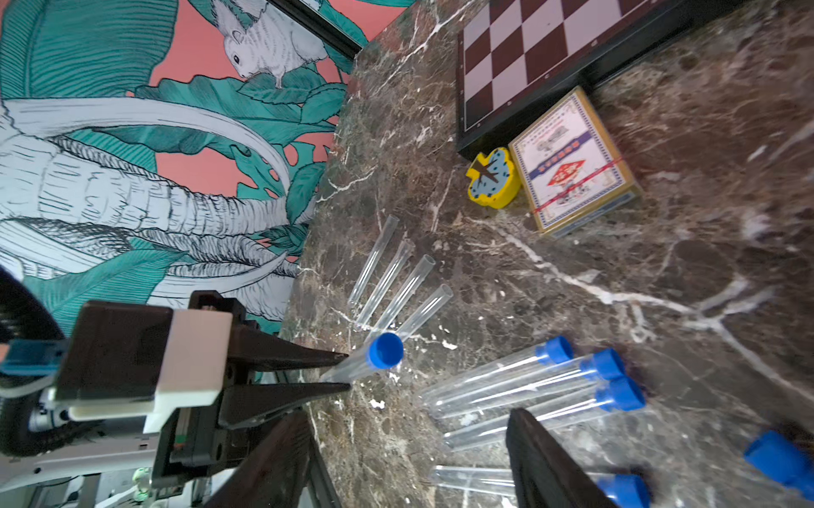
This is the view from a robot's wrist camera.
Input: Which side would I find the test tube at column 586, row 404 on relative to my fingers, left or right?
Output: right
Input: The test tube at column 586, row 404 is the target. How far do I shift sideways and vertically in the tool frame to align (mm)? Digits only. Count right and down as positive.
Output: [112, 65]
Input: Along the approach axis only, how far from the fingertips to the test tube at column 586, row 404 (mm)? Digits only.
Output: 59
